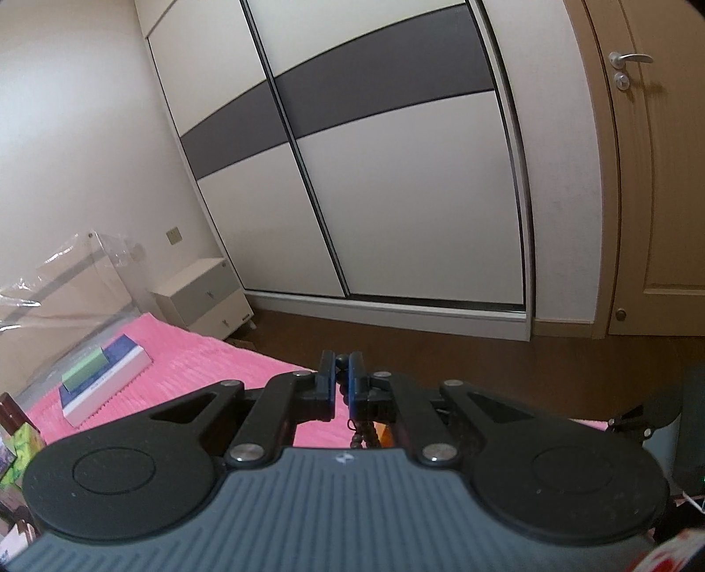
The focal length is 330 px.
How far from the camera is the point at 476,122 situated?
885mm

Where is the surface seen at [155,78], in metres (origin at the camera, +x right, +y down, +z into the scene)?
(-1.175, -1.247, 1.511)

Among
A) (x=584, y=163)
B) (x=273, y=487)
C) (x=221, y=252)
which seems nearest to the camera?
(x=273, y=487)

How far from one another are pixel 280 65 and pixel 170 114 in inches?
36.90

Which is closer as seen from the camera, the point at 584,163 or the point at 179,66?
the point at 584,163

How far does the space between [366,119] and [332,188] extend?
34.1cm

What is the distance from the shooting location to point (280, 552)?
1.36 inches

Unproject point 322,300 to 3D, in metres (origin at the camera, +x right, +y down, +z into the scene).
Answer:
(-0.112, 0.117, 1.696)

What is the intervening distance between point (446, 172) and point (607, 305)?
2.584 feet

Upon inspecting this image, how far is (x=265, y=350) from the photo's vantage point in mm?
1669

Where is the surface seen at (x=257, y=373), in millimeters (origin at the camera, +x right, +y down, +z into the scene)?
(-185, 204, 662)

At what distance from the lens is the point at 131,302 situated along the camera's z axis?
57.58 inches

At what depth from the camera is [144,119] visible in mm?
1519

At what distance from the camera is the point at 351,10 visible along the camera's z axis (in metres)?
0.85

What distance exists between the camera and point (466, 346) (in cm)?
125.6

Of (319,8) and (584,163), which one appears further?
(319,8)

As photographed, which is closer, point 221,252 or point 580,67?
point 580,67

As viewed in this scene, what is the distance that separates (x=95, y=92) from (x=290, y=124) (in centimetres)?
126.1

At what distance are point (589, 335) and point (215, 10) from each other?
2169 mm

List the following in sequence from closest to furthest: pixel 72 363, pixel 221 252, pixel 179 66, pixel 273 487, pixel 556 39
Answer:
pixel 273 487, pixel 556 39, pixel 72 363, pixel 179 66, pixel 221 252

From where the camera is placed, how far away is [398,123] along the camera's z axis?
1027 millimetres

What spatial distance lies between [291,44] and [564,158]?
1.07 metres

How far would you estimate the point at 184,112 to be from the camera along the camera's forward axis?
1.53m
